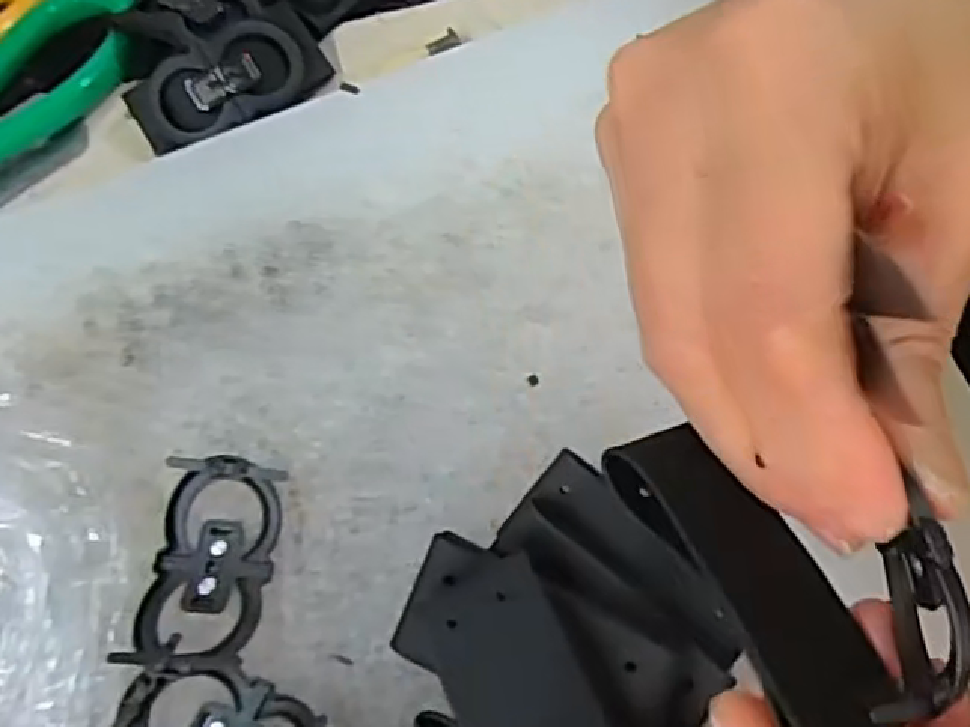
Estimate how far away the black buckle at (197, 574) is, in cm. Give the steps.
Endpoints: (235, 456), (161, 665)
Actual span: about 5.2 cm
Span in pixels = sqrt((235 - 161)^2 + (665 - 456)^2) = 222 px
Focal length: about 940 px
Distance = focal length * actual span / span in pixels = 940 * 5.2 / 222 = 22.0 cm
